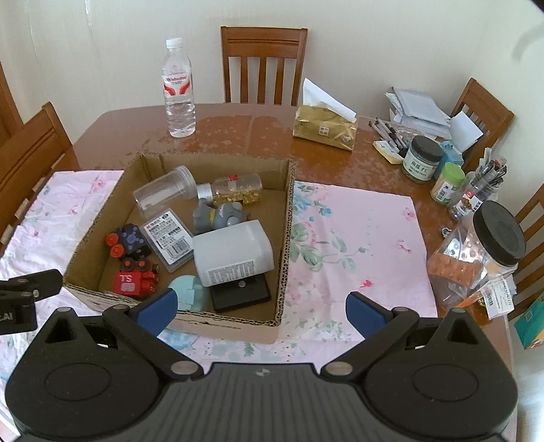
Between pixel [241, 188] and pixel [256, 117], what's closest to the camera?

Pixel [241, 188].

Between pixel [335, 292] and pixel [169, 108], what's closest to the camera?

Pixel [335, 292].

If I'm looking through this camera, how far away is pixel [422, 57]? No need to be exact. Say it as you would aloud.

Ninety-six centimetres.

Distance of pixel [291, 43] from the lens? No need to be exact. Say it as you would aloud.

Ninety-six centimetres.

